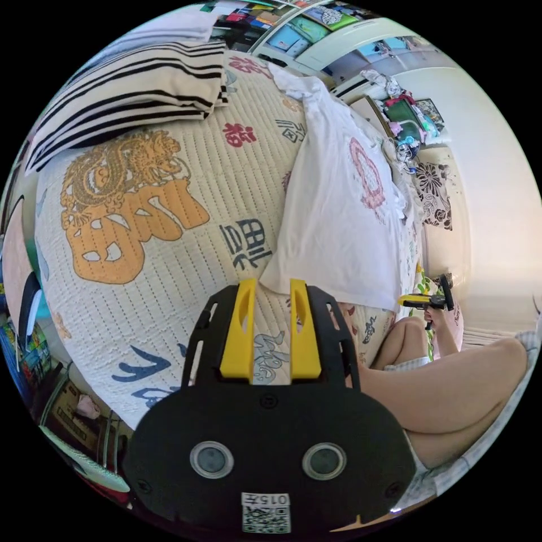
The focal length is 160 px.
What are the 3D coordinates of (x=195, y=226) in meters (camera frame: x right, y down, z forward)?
(-0.084, -0.054, 0.156)

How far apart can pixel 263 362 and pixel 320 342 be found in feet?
0.55

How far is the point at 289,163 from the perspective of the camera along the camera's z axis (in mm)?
222

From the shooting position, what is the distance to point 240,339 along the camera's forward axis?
7.4 centimetres

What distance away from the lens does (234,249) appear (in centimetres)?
18.2

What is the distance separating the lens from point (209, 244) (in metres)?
0.17

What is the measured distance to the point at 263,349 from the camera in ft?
0.68

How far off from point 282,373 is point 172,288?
0.667 ft

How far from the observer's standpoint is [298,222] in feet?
0.77

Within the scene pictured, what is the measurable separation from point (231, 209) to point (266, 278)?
100 millimetres

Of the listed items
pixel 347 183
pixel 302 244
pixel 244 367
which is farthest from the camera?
pixel 347 183

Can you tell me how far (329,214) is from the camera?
27.3 cm

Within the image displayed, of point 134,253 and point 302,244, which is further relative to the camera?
point 302,244

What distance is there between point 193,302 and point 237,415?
147 millimetres

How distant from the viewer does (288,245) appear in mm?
228

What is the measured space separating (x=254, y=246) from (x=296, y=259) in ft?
0.22

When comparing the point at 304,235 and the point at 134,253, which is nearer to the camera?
the point at 134,253

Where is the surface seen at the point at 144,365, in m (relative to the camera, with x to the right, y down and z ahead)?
(-0.146, 0.102, 0.126)

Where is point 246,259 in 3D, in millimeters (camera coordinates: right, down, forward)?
(-32, -21, 193)

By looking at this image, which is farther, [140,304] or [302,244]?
[302,244]

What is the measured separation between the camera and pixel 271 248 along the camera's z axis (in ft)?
0.72

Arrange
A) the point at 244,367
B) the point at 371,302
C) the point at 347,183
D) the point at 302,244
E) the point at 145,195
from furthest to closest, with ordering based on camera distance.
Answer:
the point at 371,302 > the point at 347,183 > the point at 302,244 > the point at 145,195 > the point at 244,367

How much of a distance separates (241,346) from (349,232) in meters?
0.33
